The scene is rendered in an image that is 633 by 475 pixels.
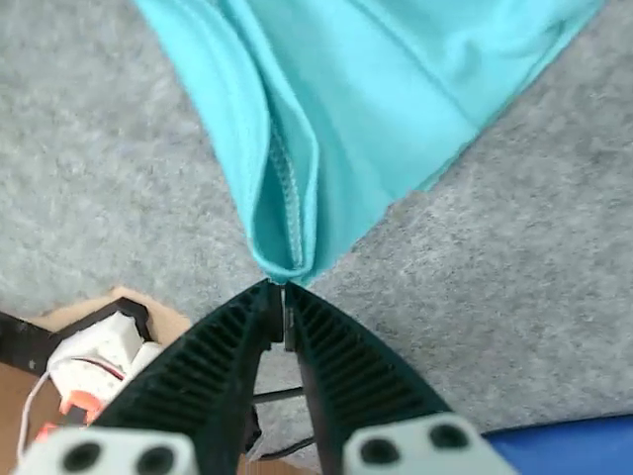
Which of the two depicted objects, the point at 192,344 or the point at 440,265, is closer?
the point at 192,344

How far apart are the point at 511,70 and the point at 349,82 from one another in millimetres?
52

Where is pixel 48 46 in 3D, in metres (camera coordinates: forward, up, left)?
(0.158, 0.065, 0.092)

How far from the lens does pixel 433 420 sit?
7.9 cm

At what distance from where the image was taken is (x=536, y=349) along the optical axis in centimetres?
21.2

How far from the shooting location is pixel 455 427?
0.253 ft

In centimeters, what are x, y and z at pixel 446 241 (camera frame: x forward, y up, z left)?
(18.5, -0.5, -5.6)

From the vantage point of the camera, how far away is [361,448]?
0.073m

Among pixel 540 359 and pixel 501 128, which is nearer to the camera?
pixel 501 128

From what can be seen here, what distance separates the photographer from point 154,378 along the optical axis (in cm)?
9.2

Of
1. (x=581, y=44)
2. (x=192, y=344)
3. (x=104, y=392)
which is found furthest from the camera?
(x=104, y=392)

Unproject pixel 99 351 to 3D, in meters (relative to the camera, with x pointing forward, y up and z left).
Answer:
(0.235, -0.063, 0.110)

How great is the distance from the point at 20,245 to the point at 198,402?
168 mm

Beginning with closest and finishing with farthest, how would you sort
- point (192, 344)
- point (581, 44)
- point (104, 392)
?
1. point (192, 344)
2. point (581, 44)
3. point (104, 392)

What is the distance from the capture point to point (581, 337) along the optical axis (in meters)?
0.206

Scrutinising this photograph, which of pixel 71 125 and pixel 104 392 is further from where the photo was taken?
pixel 104 392

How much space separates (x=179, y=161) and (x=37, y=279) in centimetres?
10.5

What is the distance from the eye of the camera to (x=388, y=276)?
0.198 meters

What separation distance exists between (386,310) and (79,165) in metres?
0.146

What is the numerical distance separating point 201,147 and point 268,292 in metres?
0.074

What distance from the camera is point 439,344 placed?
0.712ft

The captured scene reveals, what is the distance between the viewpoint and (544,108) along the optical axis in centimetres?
15.2

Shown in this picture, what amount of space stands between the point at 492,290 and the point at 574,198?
51mm
